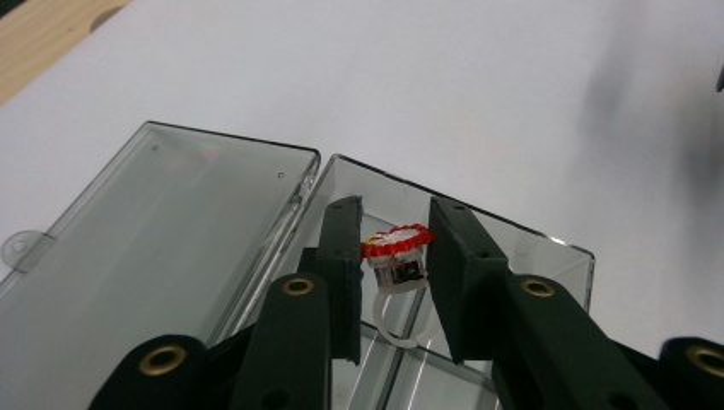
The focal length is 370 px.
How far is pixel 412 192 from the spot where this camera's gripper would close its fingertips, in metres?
0.061

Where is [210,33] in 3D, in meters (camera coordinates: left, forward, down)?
(0.110, 0.268, -0.125)

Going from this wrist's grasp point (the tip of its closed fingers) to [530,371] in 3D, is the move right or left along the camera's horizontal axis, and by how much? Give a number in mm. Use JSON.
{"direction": "right", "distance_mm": 20}

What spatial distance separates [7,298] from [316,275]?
0.636 feet

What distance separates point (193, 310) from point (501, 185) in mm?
186

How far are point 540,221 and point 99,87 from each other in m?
0.290

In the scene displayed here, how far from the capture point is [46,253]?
188mm

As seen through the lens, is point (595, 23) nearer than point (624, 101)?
No

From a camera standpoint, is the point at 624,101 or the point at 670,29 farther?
the point at 670,29

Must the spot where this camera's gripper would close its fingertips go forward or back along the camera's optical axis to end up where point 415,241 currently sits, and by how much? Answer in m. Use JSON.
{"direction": "back", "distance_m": 0.021}

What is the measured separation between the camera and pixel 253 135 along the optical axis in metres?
0.234

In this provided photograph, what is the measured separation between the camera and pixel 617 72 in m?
0.277

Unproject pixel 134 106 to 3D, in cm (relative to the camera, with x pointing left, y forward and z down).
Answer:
(14.6, 23.6, -6.3)

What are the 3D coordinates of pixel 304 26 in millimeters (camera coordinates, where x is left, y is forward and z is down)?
(44, 281, -136)

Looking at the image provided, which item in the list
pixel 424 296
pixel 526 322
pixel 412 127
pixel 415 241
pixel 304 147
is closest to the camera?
pixel 526 322

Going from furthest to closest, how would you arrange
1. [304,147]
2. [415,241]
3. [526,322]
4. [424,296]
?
[304,147] → [424,296] → [415,241] → [526,322]

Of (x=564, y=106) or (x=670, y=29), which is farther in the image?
(x=670, y=29)

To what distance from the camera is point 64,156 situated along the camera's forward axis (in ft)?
0.706

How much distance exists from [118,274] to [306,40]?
0.651ft

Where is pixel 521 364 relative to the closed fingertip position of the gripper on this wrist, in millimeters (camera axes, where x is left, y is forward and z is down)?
(-20, -46, 22)

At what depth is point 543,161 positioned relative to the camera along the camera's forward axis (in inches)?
9.34

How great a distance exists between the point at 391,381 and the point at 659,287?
158 mm

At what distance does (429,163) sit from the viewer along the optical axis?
9.15 inches

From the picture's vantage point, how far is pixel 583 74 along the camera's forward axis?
0.898 ft

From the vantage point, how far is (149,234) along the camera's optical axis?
197 millimetres

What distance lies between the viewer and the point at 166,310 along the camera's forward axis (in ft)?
0.591

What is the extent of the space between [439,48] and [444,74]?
0.98 inches
